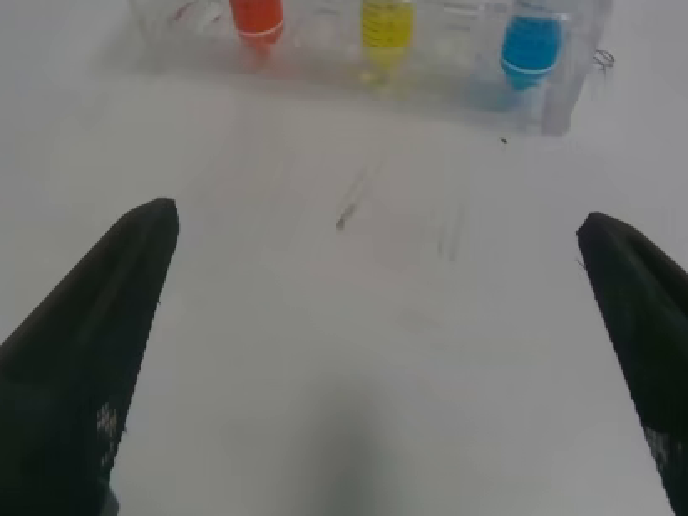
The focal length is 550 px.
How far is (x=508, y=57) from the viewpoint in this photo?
0.273 metres

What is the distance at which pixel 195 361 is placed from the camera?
0.753ft

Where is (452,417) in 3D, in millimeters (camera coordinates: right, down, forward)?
(43, 63, 216)

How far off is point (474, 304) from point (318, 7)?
0.618 feet

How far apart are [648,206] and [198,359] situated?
224 millimetres

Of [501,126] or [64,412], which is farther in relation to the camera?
[501,126]

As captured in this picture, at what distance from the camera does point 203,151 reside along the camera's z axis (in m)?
0.292

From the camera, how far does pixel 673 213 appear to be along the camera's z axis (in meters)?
0.264

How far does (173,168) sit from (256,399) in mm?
136

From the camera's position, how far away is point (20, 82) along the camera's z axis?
326 mm

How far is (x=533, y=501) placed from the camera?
0.653ft

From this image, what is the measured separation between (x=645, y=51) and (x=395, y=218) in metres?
0.198

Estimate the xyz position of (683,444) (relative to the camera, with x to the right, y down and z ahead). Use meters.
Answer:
(0.053, 0.029, 0.086)

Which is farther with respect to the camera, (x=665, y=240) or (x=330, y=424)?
(x=665, y=240)

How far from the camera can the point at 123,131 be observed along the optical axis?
11.88 inches

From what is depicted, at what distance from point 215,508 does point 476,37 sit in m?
0.291

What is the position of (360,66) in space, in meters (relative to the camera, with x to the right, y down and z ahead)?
(0.010, -0.114, 0.322)

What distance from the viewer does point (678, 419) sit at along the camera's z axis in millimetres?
87

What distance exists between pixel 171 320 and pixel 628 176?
23.4cm

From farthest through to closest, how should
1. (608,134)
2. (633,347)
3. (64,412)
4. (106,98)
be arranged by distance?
(106,98), (608,134), (633,347), (64,412)

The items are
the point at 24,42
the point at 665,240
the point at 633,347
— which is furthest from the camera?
the point at 24,42

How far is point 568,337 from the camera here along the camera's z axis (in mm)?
232

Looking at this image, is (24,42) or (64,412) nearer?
(64,412)
